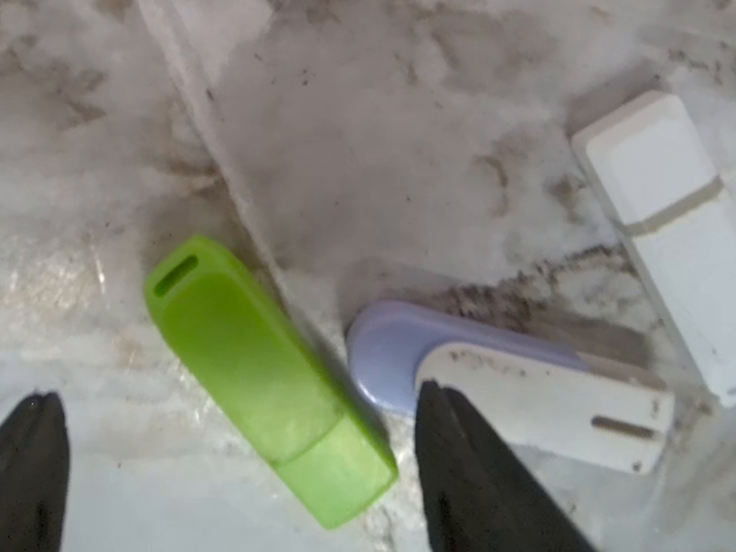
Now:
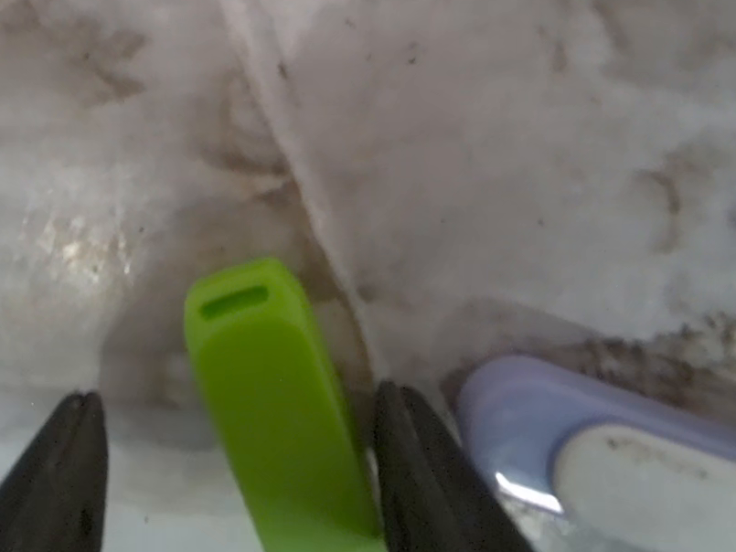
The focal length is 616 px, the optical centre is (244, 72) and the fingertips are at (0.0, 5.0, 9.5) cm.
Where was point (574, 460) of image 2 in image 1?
[432, 372]
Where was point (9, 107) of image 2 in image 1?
out of view
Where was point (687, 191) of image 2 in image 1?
[511, 170]
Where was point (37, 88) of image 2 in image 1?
[21, 117]
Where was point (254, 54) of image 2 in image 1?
[188, 83]
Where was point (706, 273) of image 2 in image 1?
[531, 231]
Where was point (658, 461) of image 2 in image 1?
[489, 366]
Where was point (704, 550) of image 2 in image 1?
[528, 432]
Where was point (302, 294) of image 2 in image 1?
[231, 265]
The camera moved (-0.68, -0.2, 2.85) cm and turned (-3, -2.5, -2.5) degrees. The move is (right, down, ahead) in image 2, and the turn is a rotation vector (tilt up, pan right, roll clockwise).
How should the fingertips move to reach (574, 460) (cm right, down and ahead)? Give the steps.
Match in image 1: (432, 372)
Lens distortion: small
Without the rotation = (432, 372) rotated by (3, 2.5, 2.5) degrees = (444, 345)
Disparity in x = 444 - 574 = -130 px
Pixels from centre = 444 - 244 = 200 px
Depth = (focal length * move right - pixels from centre * move ahead) / disparity = (616 * (-0.68) - 200 * 2.85) / (-130) = (-418.88 - 570) / (-130) = -988.88 / (-130) = 7.6 cm
Right of the camera ≈ 4.1 cm
Down from the camera ≈ 4.5 cm
Offset = (right, down, depth) - fingertips = (4.1, 4.5, 7.6) - (0.0, 5.0, 9.5) = (4.1, -0.5, -1.9) cm
Is that point where the fingertips would close? maybe
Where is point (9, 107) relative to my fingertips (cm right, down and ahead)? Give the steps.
Match in image 1: out of view, so can't triangulate
Depth by eye ≈ 9.3 cm
Right of the camera = (x - centre x) * depth / focal length = (9 - 244) * 9.3 / 616 = -3.5 cm
Down from the camera = (y - centre y) * depth / focal length = (107 - 72) * 9.3 / 616 = 0.5 cm
Offset = (right, down, depth) - fingertips = (-3.5, 0.5, 9.3) - (0.0, 5.0, 9.5) = (-3.5, -4.5, -0.2) cm
Is that point where the fingertips would close? no
